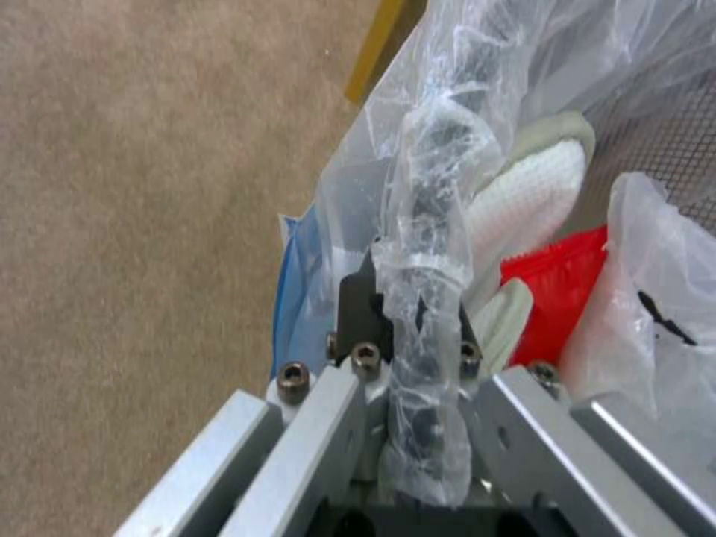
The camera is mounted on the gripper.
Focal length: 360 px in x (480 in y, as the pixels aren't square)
> Please identify which of the spot at pixel (x=56, y=274) and the spot at pixel (x=492, y=193) is nearest the camera.
A. the spot at pixel (x=56, y=274) B. the spot at pixel (x=492, y=193)
B
> What's the depth to the spot at pixel (x=324, y=91)?
A. 0.563 m B. 1.198 m
A
> closer to camera: the spot at pixel (x=61, y=247) or the spot at pixel (x=545, y=68)?
A. the spot at pixel (x=61, y=247) B. the spot at pixel (x=545, y=68)
B
> Distance from camera: which is greater, the spot at pixel (x=583, y=83) or the spot at pixel (x=296, y=31)?
A. the spot at pixel (x=583, y=83) B. the spot at pixel (x=296, y=31)
B
